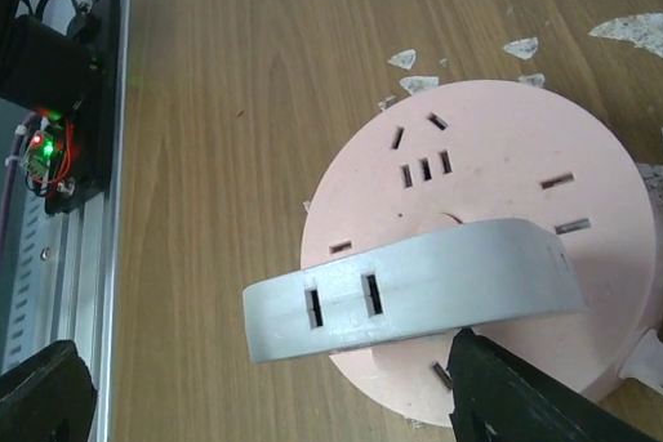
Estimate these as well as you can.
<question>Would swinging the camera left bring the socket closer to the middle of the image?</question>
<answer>no</answer>
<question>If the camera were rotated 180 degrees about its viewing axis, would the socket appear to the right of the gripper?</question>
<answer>no</answer>
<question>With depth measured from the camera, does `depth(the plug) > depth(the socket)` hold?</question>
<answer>no</answer>
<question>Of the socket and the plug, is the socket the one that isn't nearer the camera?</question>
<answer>yes</answer>
